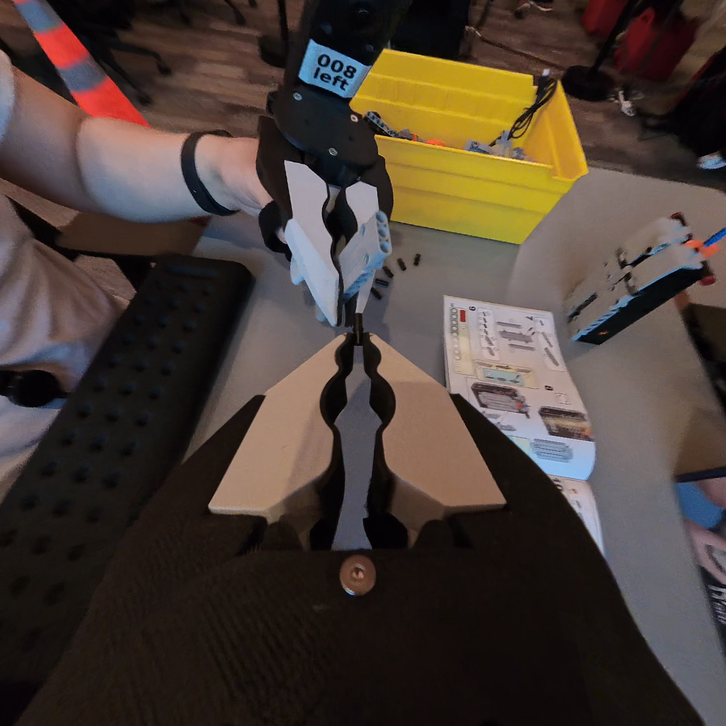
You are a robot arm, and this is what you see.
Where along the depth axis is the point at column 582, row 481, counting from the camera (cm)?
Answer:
About 26.1 centimetres from the camera.
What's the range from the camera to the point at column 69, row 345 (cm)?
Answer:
Somewhere near 28.7 centimetres.
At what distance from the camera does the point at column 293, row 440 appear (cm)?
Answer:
It's 8.0 centimetres away.
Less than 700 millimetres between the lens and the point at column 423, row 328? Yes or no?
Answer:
Yes.
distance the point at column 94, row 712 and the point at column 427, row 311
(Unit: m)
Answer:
approx 0.333 metres
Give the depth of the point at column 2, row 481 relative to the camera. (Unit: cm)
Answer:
It's 25.0 centimetres away.
